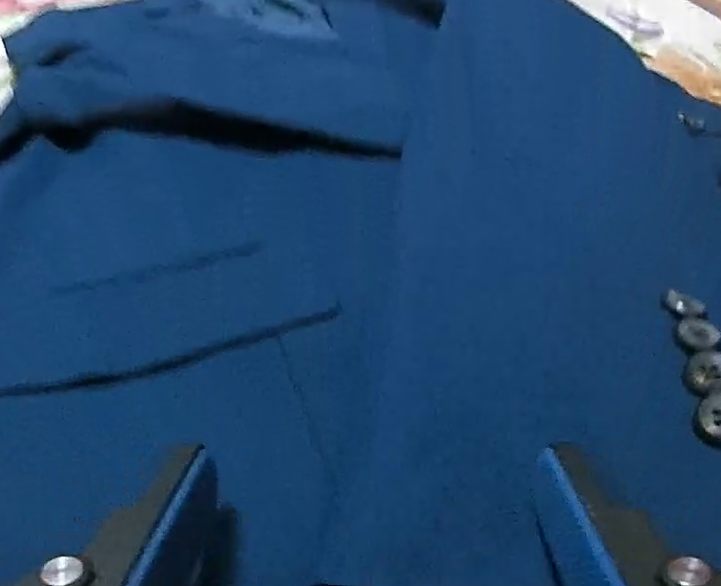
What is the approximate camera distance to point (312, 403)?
6.14 inches

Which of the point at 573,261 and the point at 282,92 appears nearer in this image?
the point at 573,261

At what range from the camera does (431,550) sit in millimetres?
113

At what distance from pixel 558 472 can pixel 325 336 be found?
3.55 inches

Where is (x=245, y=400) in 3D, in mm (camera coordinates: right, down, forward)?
(-31, 29, 155)

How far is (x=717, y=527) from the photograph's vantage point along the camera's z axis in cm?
11.4

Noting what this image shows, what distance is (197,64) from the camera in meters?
0.30

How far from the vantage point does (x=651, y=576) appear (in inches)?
2.71

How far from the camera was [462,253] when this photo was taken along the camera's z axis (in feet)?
0.59

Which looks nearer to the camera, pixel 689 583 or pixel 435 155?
pixel 689 583

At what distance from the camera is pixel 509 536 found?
4.52 inches

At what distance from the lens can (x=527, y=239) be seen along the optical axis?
0.19 meters

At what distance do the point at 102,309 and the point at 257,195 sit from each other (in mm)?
80

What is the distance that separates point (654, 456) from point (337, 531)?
80 millimetres

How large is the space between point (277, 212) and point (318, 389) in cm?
8.7

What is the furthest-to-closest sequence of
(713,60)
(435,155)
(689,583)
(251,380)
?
(713,60)
(435,155)
(251,380)
(689,583)

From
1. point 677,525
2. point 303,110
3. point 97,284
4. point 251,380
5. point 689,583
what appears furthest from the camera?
point 303,110

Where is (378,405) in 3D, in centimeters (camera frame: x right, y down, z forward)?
(0.4, 2.7, 14.2)

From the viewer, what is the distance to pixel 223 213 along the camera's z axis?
0.22 metres

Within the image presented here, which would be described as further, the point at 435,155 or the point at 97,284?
the point at 435,155

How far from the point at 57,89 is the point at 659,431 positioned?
309mm

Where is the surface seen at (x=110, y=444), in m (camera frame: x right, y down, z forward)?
(-0.065, 0.039, 0.142)
